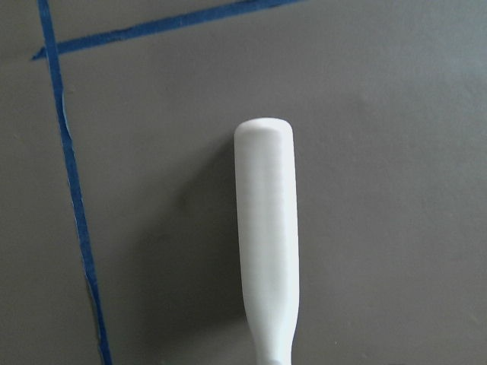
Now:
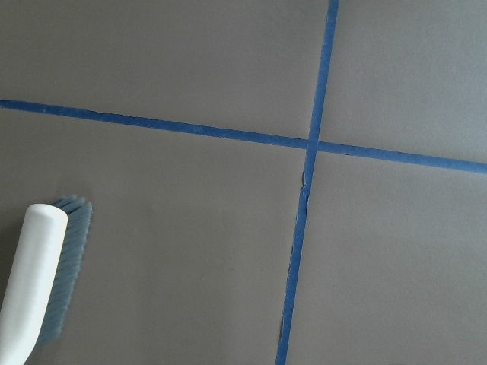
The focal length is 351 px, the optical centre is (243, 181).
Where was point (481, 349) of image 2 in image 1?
out of view
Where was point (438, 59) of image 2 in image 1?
out of view
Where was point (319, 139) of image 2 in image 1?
out of view
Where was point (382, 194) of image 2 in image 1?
out of view
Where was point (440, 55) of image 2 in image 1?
out of view
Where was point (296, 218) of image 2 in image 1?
out of view
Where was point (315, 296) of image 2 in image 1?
out of view
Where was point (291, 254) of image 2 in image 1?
out of view
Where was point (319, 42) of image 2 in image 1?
out of view
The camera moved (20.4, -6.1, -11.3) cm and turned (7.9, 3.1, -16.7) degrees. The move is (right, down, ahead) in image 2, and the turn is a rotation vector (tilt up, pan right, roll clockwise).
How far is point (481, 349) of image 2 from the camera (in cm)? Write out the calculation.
Same point in image 1: out of view, so can't triangulate
Depth: about 35.4 cm
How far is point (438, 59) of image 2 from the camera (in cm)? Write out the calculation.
Same point in image 1: out of view, so can't triangulate
Depth: about 36.2 cm
